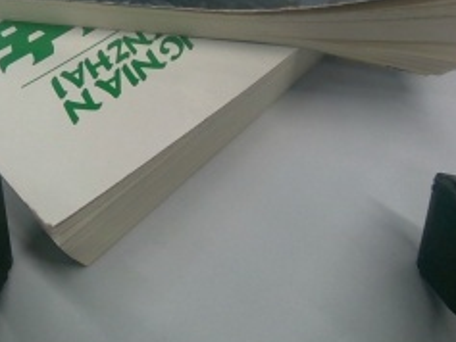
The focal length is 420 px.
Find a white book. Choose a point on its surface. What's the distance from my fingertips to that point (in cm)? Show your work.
Where the fingertips would meet: at (209, 187), depth ≈ 11.2 cm
White book: at (87, 135), depth ≈ 8.7 cm
Ahead = object depth - fingertip depth = 8.7 - 11.2 = -2.5 cm
Right of the fingertips ≈ -2.7 cm
Down from the fingertips ≈ -1.2 cm
Total distance = sqrt(ahead^2 + right^2 + down^2) = sqrt((-2.5)^2 + (-2.7)^2 + (-1.2)^2) = 3.9 cm
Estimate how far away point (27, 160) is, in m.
0.084
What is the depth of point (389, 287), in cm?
9.3
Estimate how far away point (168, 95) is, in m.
0.093
